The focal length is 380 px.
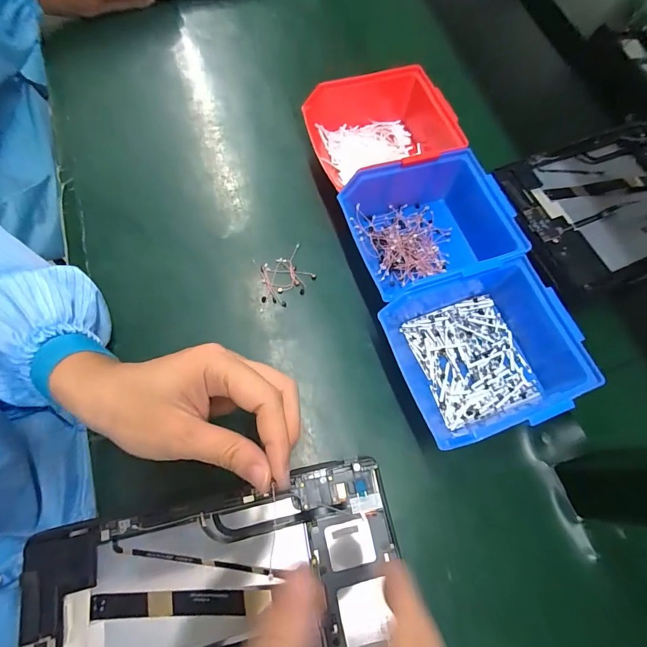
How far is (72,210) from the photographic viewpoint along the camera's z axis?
0.381m

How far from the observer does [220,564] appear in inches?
10.10

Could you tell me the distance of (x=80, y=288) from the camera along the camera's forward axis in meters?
0.281

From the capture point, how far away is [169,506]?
0.264 m

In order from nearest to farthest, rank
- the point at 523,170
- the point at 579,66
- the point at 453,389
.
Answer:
the point at 453,389
the point at 523,170
the point at 579,66

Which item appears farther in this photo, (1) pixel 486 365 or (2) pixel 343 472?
(1) pixel 486 365

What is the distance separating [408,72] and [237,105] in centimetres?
19.3

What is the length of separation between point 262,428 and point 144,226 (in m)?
0.273

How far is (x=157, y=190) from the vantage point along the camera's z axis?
399 millimetres

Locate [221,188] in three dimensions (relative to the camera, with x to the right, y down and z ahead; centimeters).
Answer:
(-10.8, -14.2, 40.1)

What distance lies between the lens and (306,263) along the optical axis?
1.231ft

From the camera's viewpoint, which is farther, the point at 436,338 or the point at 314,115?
the point at 314,115

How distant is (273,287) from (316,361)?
0.082 meters

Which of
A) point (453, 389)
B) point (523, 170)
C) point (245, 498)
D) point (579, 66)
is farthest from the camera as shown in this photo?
point (579, 66)

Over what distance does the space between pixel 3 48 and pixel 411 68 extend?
43.6 centimetres

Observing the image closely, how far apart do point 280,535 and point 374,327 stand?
0.185 meters

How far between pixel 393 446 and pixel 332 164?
0.934 feet

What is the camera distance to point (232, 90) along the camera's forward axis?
0.447 m

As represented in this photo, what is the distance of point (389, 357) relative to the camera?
1.136 feet

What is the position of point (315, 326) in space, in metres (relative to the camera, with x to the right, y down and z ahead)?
(-0.007, 0.003, 0.354)

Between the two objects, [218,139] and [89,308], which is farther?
[218,139]

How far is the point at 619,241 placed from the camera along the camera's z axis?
0.372 meters

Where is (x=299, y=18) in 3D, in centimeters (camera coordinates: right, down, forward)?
(-3.4, -43.5, 54.3)
